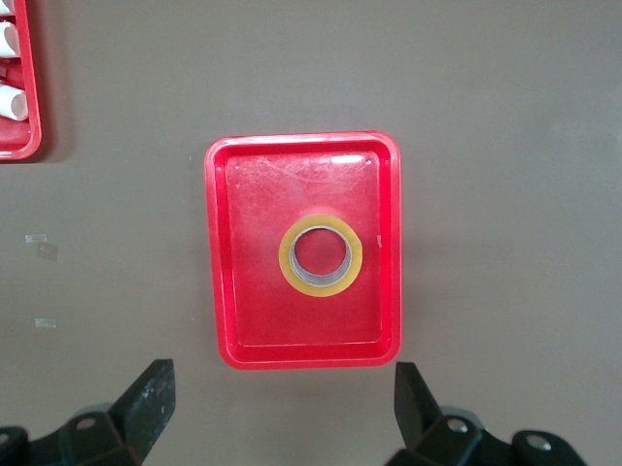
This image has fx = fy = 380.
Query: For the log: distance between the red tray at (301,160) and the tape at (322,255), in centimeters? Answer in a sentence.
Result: The red tray and the tape sit about 14.1 centimeters from each other.
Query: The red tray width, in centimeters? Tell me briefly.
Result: For the red tray, the width is 26.6 centimeters.
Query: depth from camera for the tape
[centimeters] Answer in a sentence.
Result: In this image, the depth of the tape is roughly 55.4 centimeters.
